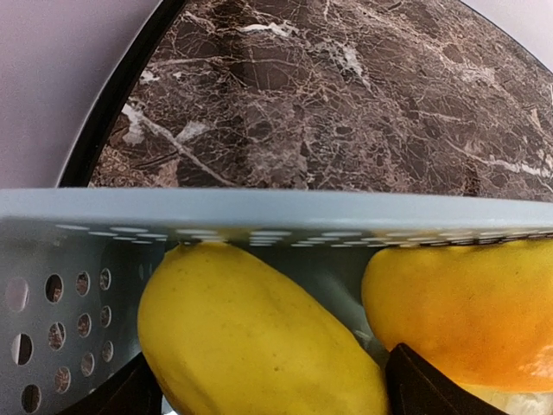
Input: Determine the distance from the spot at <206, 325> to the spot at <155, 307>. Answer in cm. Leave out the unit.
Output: 1.6
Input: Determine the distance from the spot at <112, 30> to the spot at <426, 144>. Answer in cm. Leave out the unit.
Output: 21.3
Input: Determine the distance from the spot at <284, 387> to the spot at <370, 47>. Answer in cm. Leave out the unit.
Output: 16.7
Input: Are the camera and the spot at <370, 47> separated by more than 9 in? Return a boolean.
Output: False
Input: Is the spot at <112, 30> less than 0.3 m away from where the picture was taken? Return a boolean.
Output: True
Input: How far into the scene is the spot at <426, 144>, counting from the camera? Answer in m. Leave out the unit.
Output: 0.140
